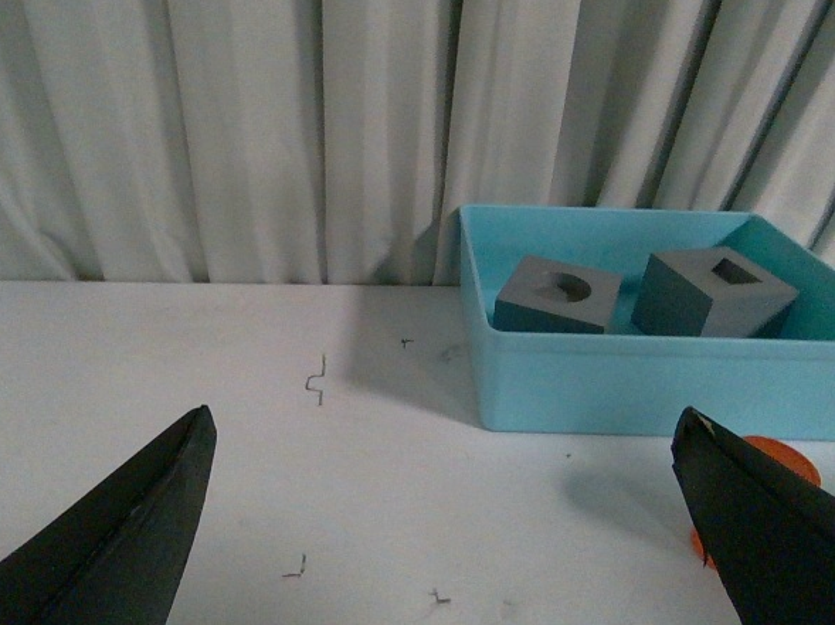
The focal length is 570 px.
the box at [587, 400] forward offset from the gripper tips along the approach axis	10.2 in
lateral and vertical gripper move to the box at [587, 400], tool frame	6.0 in right; 8.6 in down
